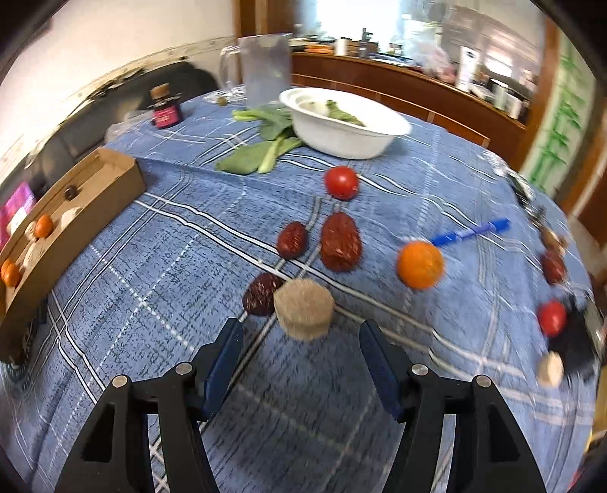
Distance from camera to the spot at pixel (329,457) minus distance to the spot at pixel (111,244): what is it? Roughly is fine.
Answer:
approximately -8 cm
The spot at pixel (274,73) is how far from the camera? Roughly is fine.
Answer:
approximately 26 cm
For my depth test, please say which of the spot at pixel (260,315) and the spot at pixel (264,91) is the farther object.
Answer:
the spot at pixel (264,91)
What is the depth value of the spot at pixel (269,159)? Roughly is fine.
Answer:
approximately 22 cm
